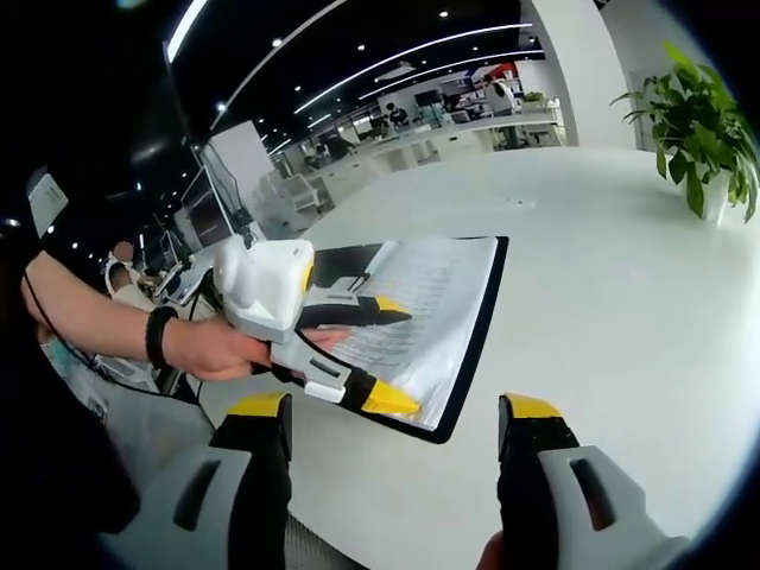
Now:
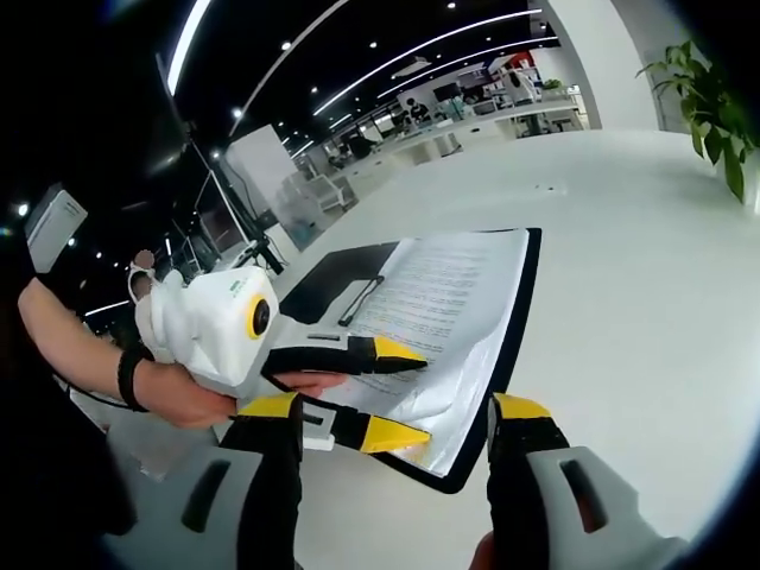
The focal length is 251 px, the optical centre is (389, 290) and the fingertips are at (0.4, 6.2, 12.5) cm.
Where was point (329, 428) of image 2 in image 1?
[343, 381]
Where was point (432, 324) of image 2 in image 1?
[415, 313]
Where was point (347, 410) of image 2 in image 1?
[357, 371]
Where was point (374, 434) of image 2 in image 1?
[376, 390]
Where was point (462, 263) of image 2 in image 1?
[439, 264]
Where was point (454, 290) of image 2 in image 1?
[432, 286]
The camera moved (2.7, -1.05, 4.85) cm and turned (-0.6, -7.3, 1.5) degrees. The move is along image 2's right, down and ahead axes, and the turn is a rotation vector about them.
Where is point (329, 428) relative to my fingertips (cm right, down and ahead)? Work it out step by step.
Same point in image 1: (343, 381)
Lens distortion: too large to triangulate
Depth ≈ 13.8 cm
Right of the camera ≈ -3.8 cm
Down from the camera ≈ 8.7 cm
From the fingertips = (right, down, depth) - fingertips = (-3.8, 8.7, 13.8) - (0.4, 6.2, 12.5) = (-4.2, 2.5, 1.3) cm
If I closed now, would that point be between the fingertips? no
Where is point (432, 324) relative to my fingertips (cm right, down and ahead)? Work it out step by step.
Same point in image 1: (415, 313)
Lens distortion: small
Without the rotation = (415, 313) rotated by (0.6, 7.3, -1.5) degrees = (448, 310)
Shift in x = 448 - 432 = 16 px
Pixels from centre = 448 - 389 = 59 px
Depth = (focal length * move right - pixels from centre * move ahead) / shift = (251 * 2.7 - 59 * 4.85) / 16 = (677.7 - 286.15) / 16 = 391.55 / 16 = 24.5 cm
Right of the camera = (x - centre x) * depth / focal length = (432 - 389) * 24.5 / 251 = 4.2 cm
Down from the camera = (y - centre y) * depth / focal length = (324 - 290) * 24.5 / 251 = 3.3 cm
From the fingertips = (right, down, depth) - fingertips = (4.2, 3.3, 24.5) - (0.4, 6.2, 12.5) = (3.8, -2.9, 12.0) cm
If I closed now, would that point be between the fingertips? no
